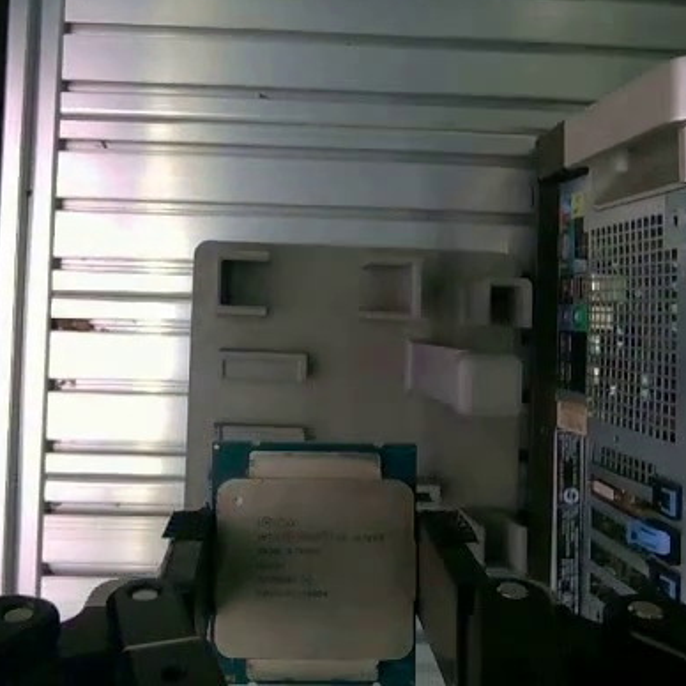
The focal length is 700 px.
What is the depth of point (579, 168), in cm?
42.0
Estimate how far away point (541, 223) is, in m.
0.457
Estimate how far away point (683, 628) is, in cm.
9.8
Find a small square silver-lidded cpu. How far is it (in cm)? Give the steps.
Location: (315, 575)
Opposite edges: (218, 569), (414, 569)
Size in the image = 414 - 218 = 196 px
True size ≈ 4.0 cm
Depth = focal length × true size / size in the image = 700 × 4.0 / 196 = 14.3 cm
